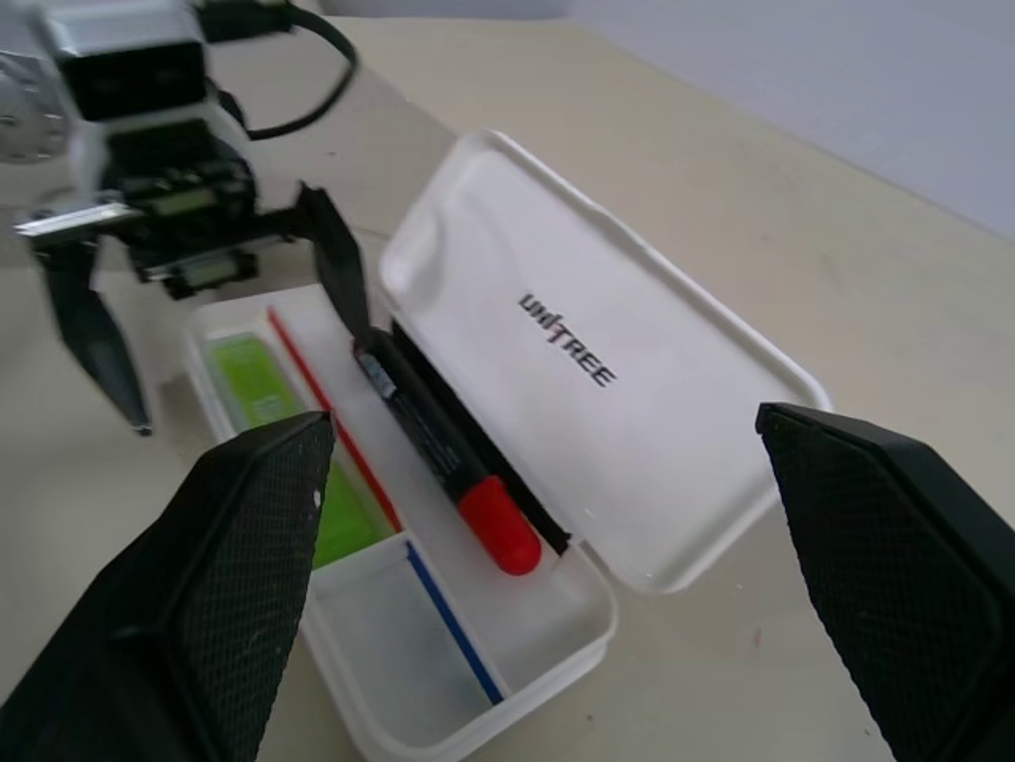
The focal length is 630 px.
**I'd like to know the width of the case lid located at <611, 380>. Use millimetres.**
My estimate is 83 mm.

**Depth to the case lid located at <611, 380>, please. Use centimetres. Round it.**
The camera is 20 cm from the case lid located at <611, 380>.

